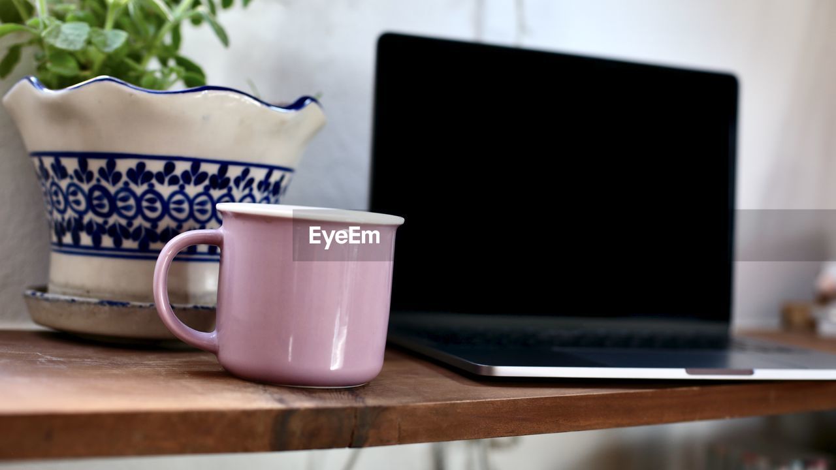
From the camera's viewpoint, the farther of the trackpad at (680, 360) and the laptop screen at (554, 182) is the laptop screen.
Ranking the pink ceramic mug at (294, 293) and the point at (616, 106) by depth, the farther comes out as the point at (616, 106).
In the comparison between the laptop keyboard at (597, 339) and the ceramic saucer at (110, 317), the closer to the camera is the ceramic saucer.
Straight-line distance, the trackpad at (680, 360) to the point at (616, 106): 247 millimeters.
